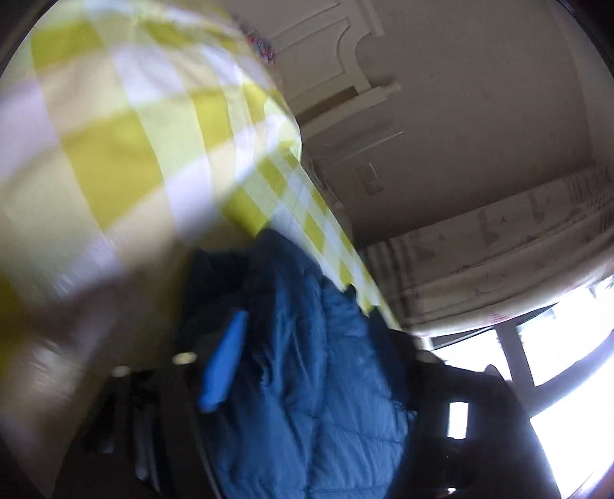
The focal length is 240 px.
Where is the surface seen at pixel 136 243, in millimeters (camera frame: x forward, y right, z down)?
(113, -100, -5)

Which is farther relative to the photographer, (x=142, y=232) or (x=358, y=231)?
(x=358, y=231)

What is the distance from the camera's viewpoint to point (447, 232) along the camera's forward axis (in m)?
0.98

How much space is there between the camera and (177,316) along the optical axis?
0.13m

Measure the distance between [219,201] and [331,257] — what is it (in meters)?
0.23

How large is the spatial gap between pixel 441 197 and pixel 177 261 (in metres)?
1.32

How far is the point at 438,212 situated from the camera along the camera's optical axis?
119.1 cm

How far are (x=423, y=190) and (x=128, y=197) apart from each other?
1288 millimetres

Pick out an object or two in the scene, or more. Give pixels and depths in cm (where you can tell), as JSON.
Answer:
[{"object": "jacket", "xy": [307, 365]}, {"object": "sheet", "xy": [126, 135]}, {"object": "bright window", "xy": [557, 365]}, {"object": "curtain", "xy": [499, 250], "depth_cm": 85.7}]

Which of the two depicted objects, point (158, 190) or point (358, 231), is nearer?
point (158, 190)

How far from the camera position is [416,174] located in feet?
3.54

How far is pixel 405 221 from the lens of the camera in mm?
1260

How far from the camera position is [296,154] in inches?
16.31

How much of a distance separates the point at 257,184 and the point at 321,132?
890 mm

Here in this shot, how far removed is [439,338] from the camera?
3.592ft

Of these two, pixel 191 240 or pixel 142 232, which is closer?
pixel 142 232

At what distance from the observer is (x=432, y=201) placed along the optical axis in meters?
1.16

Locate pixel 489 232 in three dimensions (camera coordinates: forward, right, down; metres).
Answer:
(0.907, 0.885, -0.096)
